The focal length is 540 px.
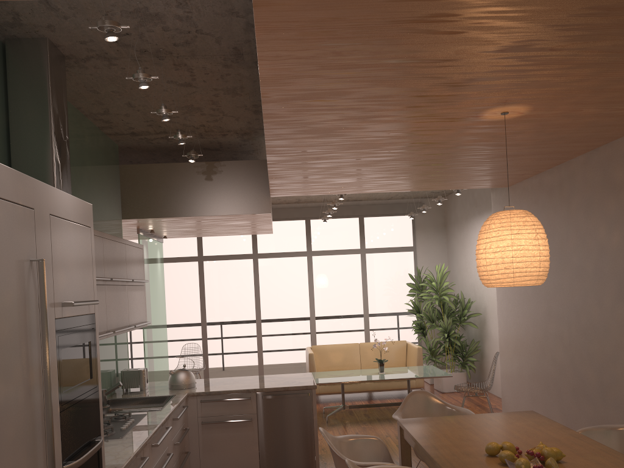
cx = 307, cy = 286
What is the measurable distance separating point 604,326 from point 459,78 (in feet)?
8.67

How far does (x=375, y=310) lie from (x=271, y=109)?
7579 millimetres

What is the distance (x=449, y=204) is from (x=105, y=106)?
7.06 meters

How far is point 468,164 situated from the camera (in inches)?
181

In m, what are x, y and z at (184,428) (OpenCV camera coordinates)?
(-1.09, 1.26, 4.74)

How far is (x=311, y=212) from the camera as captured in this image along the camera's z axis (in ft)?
33.2

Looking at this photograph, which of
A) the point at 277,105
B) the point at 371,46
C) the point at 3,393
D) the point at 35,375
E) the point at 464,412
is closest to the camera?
the point at 3,393

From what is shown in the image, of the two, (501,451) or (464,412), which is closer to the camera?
(501,451)

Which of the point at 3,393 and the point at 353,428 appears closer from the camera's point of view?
the point at 3,393

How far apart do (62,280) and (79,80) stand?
7.58 feet

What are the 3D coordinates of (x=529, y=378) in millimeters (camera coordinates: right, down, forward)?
(2295, 951, 5569)

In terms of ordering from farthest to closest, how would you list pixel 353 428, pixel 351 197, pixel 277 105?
pixel 351 197
pixel 353 428
pixel 277 105

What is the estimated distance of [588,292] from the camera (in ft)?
14.6

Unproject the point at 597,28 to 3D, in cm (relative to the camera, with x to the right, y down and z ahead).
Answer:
(116, -103, 215)

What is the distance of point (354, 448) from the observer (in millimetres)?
3892

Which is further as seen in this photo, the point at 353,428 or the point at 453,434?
the point at 353,428

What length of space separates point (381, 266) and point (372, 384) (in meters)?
2.71

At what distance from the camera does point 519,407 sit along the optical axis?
5849mm

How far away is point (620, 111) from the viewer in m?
3.28

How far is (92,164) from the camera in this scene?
4.81 meters

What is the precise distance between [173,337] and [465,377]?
17.2 ft

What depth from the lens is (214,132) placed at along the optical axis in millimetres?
5345

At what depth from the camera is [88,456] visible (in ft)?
7.62
